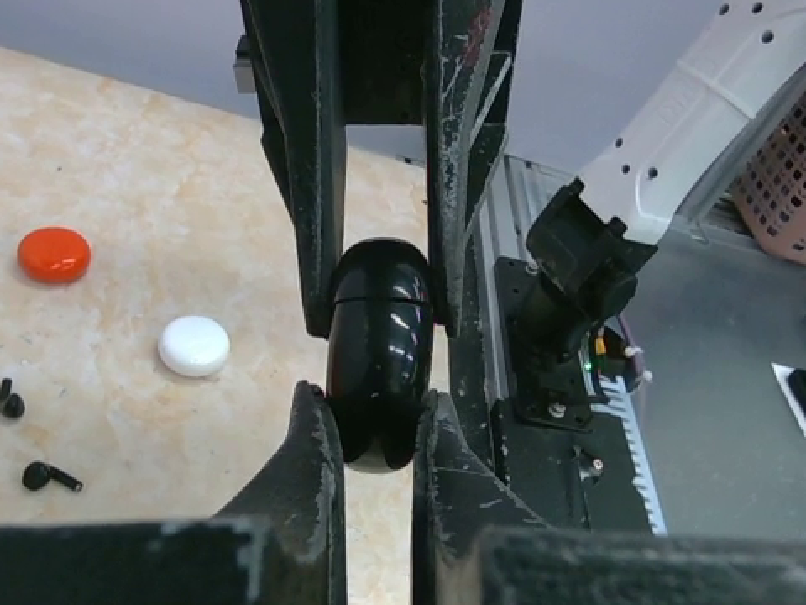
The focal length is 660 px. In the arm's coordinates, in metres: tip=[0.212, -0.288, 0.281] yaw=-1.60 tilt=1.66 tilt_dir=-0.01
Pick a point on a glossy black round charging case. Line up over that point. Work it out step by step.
Glossy black round charging case: pixel (383, 343)
Spot straight below the gripper: (385, 404)
Offset right in the picture ≈ -0.008 m
Offset up in the picture ≈ -0.010 m, ignoring height (the point only appears above the landing spot because of the viewpoint)
Picture right, in the arm's axes = (cos(yaw), sin(yaw)) = (cos(-1.60), sin(-1.60)) = (-0.029, -1.000)
Picture up, in the arm's axes = (-sin(yaw), cos(yaw)) = (1.000, -0.029)
Move = offset right × picture right + offset up × picture up = -0.008 × (-0.029, -1.000) + (-0.010) × (1.000, -0.029) = (-0.010, 0.008) m
Target = tip + move = (0.212, -0.288) + (-0.010, 0.008) = (0.202, -0.280) m
Distance to move = √((-0.010)² + 0.008²) = 0.013 m
Lined up already (within 0.02 m)? 0.013 < 0.02, so yes
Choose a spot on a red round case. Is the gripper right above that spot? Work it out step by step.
Red round case: pixel (56, 254)
Spot straight below the gripper: (385, 404)
Offset right in the picture ≈ -0.196 m
Offset up in the picture ≈ 0.278 m
Picture right, in the arm's axes = (cos(yaw), sin(yaw)) = (cos(-1.60), sin(-1.60)) = (-0.029, -1.000)
Picture up, in the arm's axes = (-sin(yaw), cos(yaw)) = (1.000, -0.029)
Move = offset right × picture right + offset up × picture up = -0.196 × (-0.029, -1.000) + 0.278 × (1.000, -0.029) = (0.284, 0.188) m
Target = tip + move = (0.212, -0.288) + (0.284, 0.188) = (0.496, -0.100) m
Distance to move = √(0.284² + 0.188²) = 0.341 m
Lined up (within 0.02 m)? 0.341 ≥ 0.02, so no
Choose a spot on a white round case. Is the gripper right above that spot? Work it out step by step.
White round case: pixel (195, 347)
Spot straight below the gripper: (385, 404)
Offset right in the picture ≈ -0.082 m
Offset up in the picture ≈ 0.219 m
Picture right, in the arm's axes = (cos(yaw), sin(yaw)) = (cos(-1.60), sin(-1.60)) = (-0.029, -1.000)
Picture up, in the arm's axes = (-sin(yaw), cos(yaw)) = (1.000, -0.029)
Move = offset right × picture right + offset up × picture up = -0.082 × (-0.029, -1.000) + 0.219 × (1.000, -0.029) = (0.221, 0.076) m
Target = tip + move = (0.212, -0.288) + (0.221, 0.076) = (0.433, -0.212) m
Distance to move = √(0.221² + 0.076²) = 0.234 m
Lined up (within 0.02 m)? 0.234 ≥ 0.02, so no
